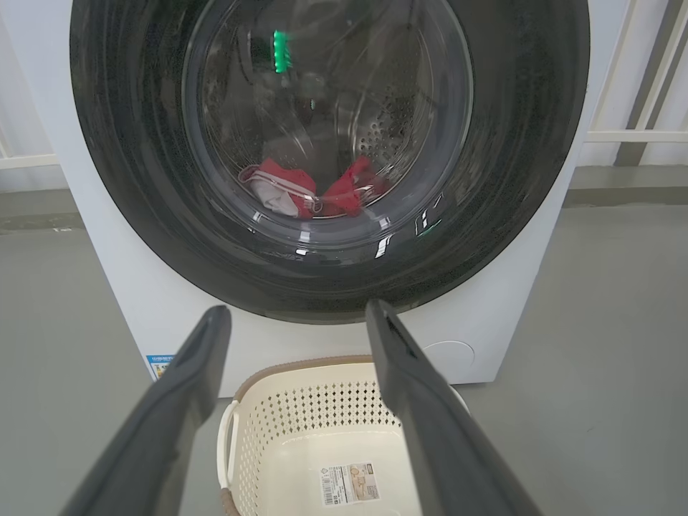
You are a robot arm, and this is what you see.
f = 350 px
What distance separates the white washing machine at (x=102, y=236) from the camera? About 38.0 centimeters.
Give me the range from the camera to the surface at (x=188, y=180). Roughly 35.6 centimeters from the viewpoint.
In this picture, how far from the camera is the cream basket at (x=282, y=431)? The cream basket at (x=282, y=431) sits about 52.4 centimeters away.
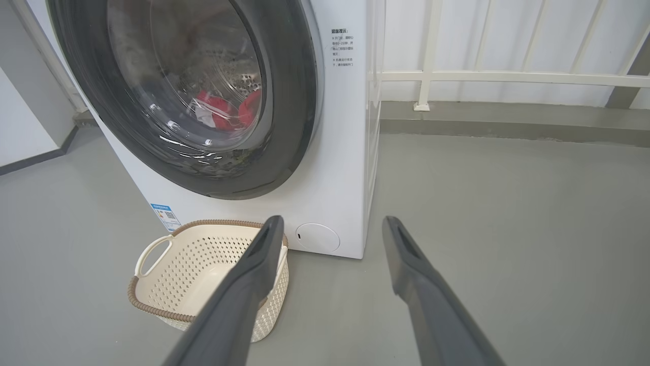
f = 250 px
What distance separates the white railing at (x=508, y=78) from the camera? About 99.0 centimeters.
Give me the range from the camera to the surface at (x=574, y=160). Roughly 85.4 centimeters from the viewpoint.
In this picture, how far from the camera is the surface at (x=267, y=114)? The surface at (x=267, y=114) sits about 37.0 centimeters away.
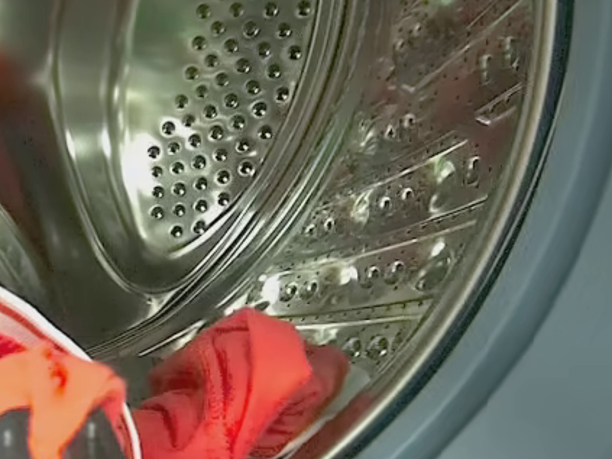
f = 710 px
What distance separates the surface at (x=595, y=417) from the camera? About 17.7 centimeters.
Give me the range from the camera to the surface at (x=444, y=409). Roughly 21.8 centimeters from the viewpoint.
In this picture, how far from the camera is the surface at (x=155, y=7)? The surface at (x=155, y=7) sits about 35.9 centimeters away.
